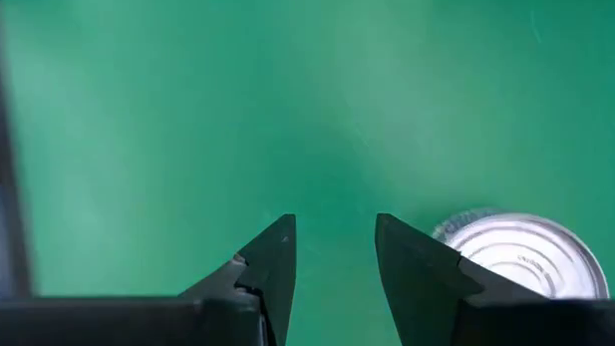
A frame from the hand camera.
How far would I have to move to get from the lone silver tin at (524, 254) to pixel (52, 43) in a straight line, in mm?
316 millimeters

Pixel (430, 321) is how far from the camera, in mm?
70 millimeters

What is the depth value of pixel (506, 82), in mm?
185 millimeters

